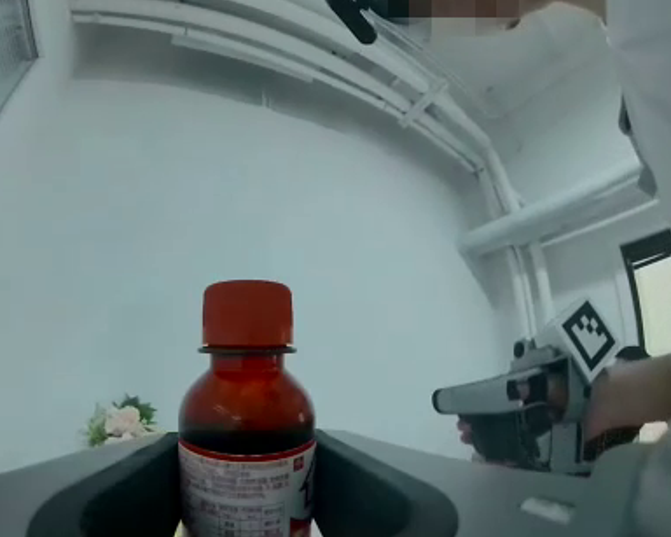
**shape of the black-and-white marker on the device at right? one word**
Square

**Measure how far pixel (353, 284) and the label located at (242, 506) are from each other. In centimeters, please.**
128.6 cm

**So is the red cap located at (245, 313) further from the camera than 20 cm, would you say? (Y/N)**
N

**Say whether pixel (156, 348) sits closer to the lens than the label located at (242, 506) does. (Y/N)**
N

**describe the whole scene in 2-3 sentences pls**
A small brown bottle with a red cap and a printed label is between the dark gripper fingers in the foreground. To the right, a person's hand is on another handheld gripper-like device with a black-and-white square marker on it. Behind are a plain pale wall, white pipes near the ceiling and some flowers at the lower left.

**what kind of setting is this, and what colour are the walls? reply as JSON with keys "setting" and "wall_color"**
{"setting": "indoor room", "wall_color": "white"}

